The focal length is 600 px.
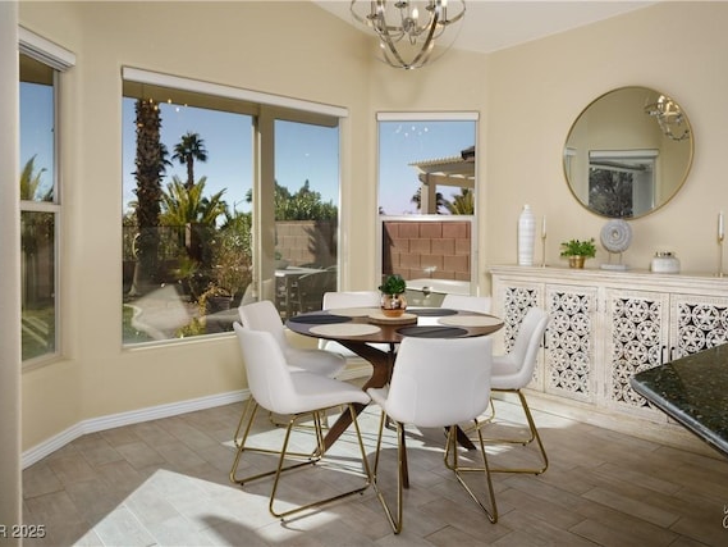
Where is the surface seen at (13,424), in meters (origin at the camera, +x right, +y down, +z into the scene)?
(-0.59, 0.25, 1.02)

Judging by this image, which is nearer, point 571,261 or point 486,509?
point 486,509

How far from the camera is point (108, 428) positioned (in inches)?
154

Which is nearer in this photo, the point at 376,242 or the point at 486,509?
the point at 486,509

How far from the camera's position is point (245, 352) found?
2.93 m

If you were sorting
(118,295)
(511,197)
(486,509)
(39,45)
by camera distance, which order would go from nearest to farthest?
1. (486,509)
2. (39,45)
3. (118,295)
4. (511,197)

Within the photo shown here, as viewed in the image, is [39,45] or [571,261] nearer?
[39,45]

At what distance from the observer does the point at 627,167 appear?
4.24 metres

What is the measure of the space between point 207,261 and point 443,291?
6.74ft

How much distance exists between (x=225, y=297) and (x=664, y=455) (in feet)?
10.5

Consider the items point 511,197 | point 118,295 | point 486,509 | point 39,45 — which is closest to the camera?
point 486,509

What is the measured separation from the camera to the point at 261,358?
2.79m

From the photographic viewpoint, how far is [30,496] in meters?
2.91

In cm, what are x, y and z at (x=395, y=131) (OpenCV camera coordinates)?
(29, -127, 532)

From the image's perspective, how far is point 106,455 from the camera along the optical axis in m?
3.46

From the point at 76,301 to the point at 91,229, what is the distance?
0.46 m

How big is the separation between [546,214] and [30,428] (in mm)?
3862

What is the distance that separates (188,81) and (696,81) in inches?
136

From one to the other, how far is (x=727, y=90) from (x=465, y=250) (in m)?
2.29

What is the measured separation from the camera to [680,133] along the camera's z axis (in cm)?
396

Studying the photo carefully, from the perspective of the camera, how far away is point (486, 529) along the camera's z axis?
101 inches

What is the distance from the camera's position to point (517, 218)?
4993 millimetres

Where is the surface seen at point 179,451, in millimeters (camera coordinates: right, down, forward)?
(-1073, 1037, 3512)
